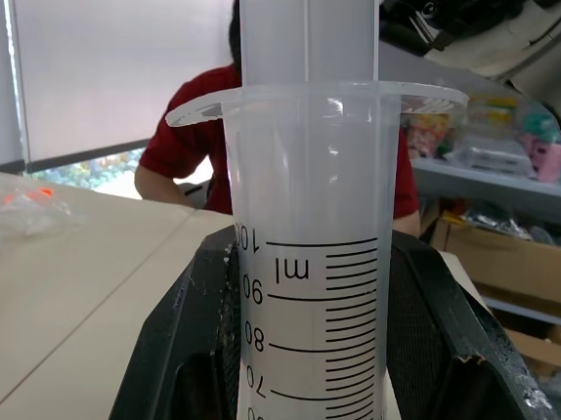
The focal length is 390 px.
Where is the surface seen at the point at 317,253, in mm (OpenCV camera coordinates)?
(7, 8, 72)

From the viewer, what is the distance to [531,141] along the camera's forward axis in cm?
124.0

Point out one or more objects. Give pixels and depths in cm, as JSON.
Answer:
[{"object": "red shirt", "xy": [178, 158], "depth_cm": 81.7}]

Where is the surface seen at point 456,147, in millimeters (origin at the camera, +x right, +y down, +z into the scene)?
(599, -215, 1308)

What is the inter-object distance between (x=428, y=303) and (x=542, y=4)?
0.127 meters

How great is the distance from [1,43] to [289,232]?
889mm

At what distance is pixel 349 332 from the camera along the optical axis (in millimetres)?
75

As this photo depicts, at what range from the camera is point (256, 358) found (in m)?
0.081

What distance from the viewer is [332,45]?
0.235 feet

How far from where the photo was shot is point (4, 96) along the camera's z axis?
722mm

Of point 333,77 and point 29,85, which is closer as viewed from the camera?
point 333,77

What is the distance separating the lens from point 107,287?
369mm

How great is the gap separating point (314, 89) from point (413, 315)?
4.5 cm

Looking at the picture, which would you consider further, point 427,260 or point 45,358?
point 45,358

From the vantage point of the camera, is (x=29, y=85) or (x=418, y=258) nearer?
(x=418, y=258)

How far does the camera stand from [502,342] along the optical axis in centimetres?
6.2

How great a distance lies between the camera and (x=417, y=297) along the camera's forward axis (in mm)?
69

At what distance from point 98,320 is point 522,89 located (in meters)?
0.344
